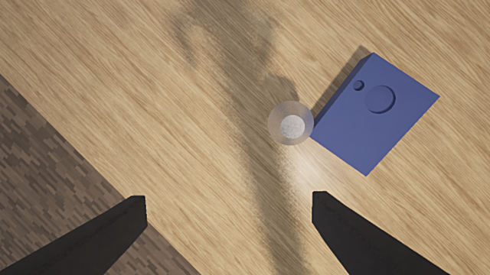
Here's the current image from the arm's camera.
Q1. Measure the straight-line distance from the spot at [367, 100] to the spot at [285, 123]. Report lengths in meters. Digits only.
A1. 0.191

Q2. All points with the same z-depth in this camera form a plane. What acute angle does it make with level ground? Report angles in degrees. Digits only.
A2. 13

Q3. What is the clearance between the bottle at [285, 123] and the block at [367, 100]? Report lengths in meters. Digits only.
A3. 0.011

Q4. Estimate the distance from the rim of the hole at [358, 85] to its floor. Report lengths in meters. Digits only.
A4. 0.010

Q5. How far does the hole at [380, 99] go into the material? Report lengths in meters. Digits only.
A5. 0.008

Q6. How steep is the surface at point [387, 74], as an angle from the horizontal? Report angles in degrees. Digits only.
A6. 0

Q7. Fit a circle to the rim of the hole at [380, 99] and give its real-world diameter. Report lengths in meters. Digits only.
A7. 0.048

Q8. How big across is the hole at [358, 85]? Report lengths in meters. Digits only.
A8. 0.018

